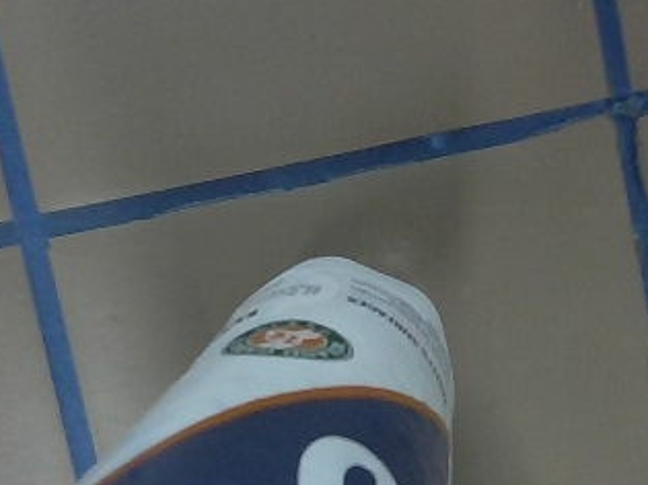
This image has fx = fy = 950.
(1) camera to the point at column 398, row 299 distance pls
Solution: approximately 0.300m
(2) distance camera the point at column 344, row 360
Solution: approximately 0.209m
(3) I'd like to know the distance between the point at column 48, row 192 and the point at column 398, row 299.
Solution: approximately 0.163m
(4) Straight-line distance, the point at column 546, row 183 to the point at column 344, row 360?
Solution: approximately 0.210m
(5) From the point at column 599, row 395, how far is the point at column 377, row 393?
Solution: approximately 0.222m
(6) the point at column 155, row 446 further than 0.39m from cam
(yes/no)
Solution: no
(7) What distance separates the point at column 546, row 183 from the camera?
Solution: approximately 0.393m
(8) If I'm looking through this camera, how far away is the point at column 48, row 192?
Solution: approximately 0.386m
